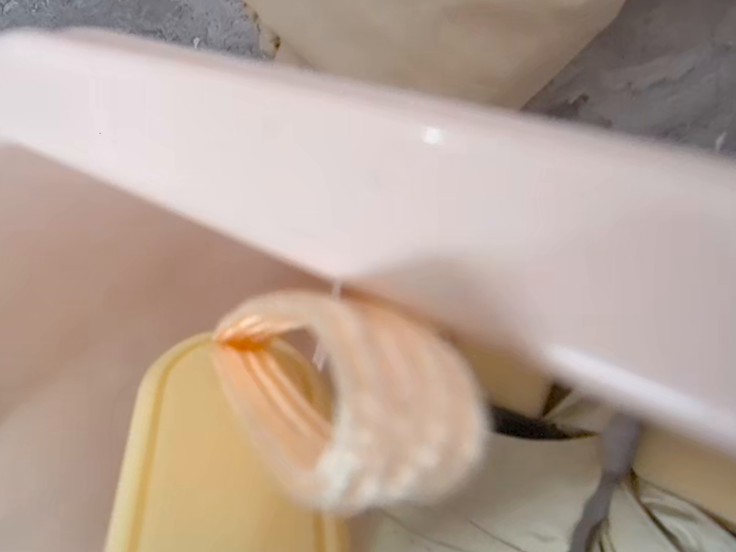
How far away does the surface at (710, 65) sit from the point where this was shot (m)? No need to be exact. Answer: roughly 0.16 m
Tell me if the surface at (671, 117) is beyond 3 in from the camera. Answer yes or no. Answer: yes
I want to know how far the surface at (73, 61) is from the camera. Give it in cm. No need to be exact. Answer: roughly 6 cm
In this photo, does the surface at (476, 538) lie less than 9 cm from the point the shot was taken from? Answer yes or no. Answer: no
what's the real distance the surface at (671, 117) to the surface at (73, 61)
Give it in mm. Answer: roughly 145 mm
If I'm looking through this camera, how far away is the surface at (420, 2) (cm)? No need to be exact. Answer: roughly 14 cm
